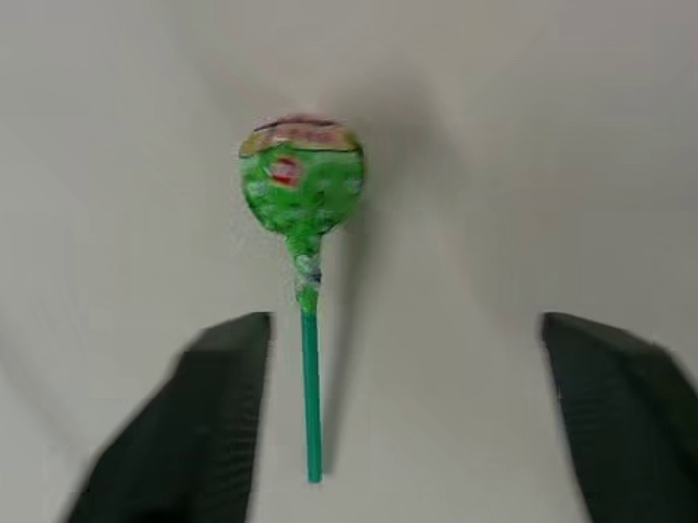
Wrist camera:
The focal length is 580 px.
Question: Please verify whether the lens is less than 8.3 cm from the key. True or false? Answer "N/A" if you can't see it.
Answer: N/A

Question: is the camera less than 20 cm away from the green lollipop
True or false? Answer "N/A" if you can't see it.
Answer: true

